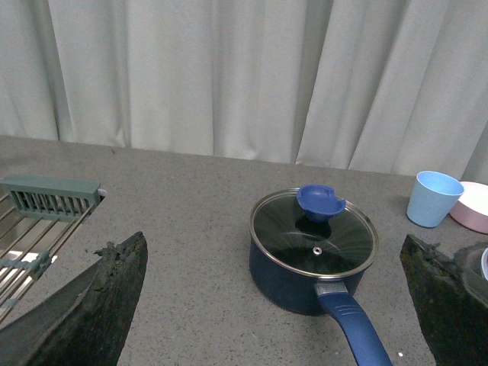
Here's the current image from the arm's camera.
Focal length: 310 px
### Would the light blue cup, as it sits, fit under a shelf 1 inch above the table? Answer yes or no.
no

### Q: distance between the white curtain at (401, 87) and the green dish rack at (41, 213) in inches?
distance from the white curtain at (401, 87) to the green dish rack at (41, 213) is roughly 30 inches

